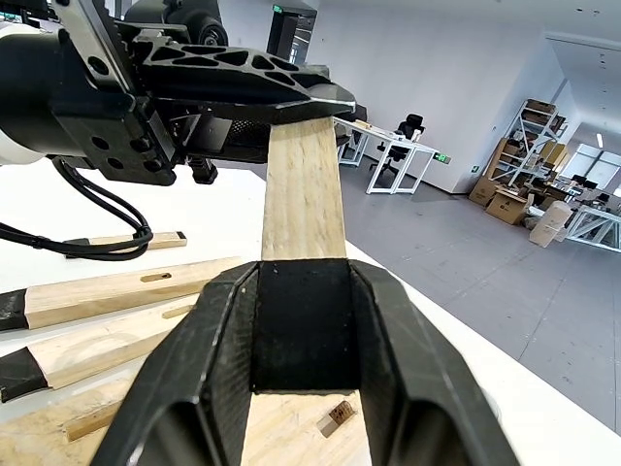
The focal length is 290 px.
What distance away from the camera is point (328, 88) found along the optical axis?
5.34 inches

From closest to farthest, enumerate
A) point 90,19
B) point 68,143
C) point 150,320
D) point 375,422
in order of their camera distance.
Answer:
1. point 375,422
2. point 90,19
3. point 68,143
4. point 150,320

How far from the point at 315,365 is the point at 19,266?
1.243 ft

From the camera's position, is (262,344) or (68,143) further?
(68,143)

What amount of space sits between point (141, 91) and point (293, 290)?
106mm

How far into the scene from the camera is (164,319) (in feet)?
0.905

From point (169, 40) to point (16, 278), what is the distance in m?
0.304

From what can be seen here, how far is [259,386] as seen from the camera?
0.248ft

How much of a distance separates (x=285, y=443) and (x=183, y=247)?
0.983 ft

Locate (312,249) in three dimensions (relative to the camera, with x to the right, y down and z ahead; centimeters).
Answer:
(0.2, -0.1, 10.0)

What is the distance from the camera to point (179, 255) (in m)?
0.397

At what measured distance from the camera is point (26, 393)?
20.6 centimetres

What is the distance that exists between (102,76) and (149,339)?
0.209 m

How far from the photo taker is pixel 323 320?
0.083 m

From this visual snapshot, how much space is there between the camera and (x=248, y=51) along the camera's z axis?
12.8cm

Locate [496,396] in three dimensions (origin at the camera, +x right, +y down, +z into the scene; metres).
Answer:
(0.219, 0.167, 0.342)

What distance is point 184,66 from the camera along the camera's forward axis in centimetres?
11.9

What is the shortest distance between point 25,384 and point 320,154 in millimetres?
251

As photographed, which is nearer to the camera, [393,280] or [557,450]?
[393,280]

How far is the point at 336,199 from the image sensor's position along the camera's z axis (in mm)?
114

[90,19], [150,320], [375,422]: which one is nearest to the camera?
[375,422]

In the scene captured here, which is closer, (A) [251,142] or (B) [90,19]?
(B) [90,19]

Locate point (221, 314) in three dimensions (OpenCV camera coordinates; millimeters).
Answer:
(-18, 13, 64)
